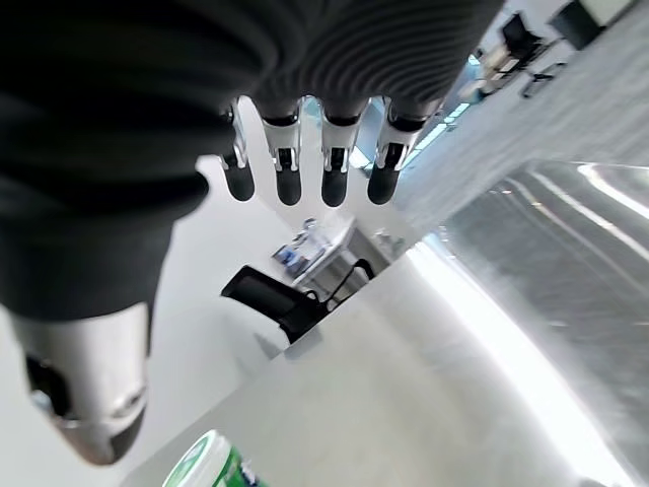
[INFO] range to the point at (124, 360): 6.4 cm.
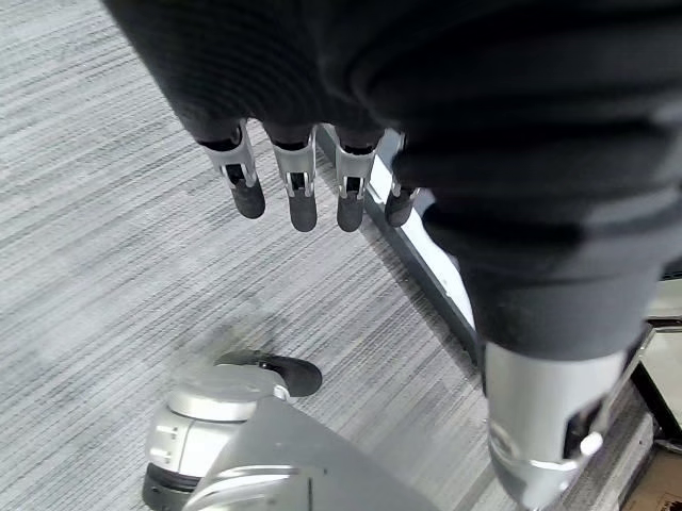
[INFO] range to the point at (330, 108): 7.9 cm.
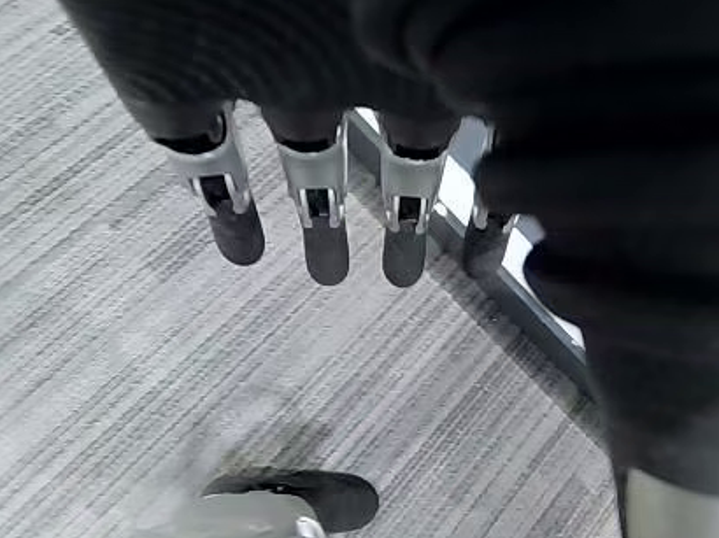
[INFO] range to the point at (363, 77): 8.6 cm.
